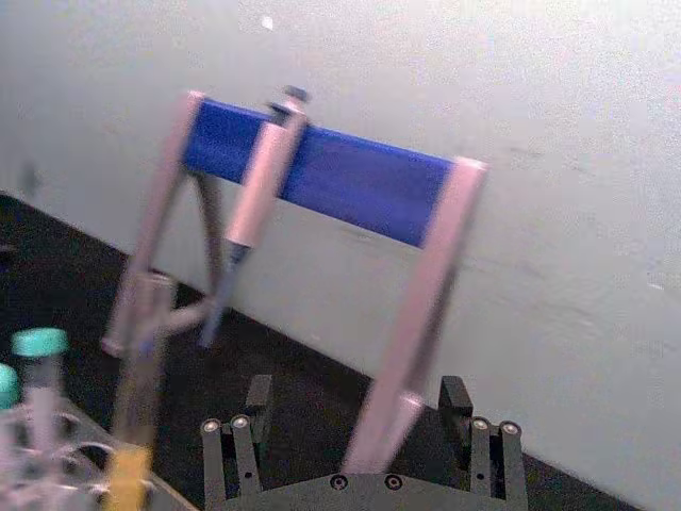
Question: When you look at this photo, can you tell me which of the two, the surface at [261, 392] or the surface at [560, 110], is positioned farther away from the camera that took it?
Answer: The surface at [560, 110].

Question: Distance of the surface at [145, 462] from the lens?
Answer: 23.6cm.

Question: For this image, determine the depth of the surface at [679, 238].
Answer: 34.1cm.

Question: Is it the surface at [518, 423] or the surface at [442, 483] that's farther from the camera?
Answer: The surface at [518, 423].

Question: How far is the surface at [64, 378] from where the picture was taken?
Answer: 38.5cm.

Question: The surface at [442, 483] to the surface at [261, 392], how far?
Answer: 28.8cm.

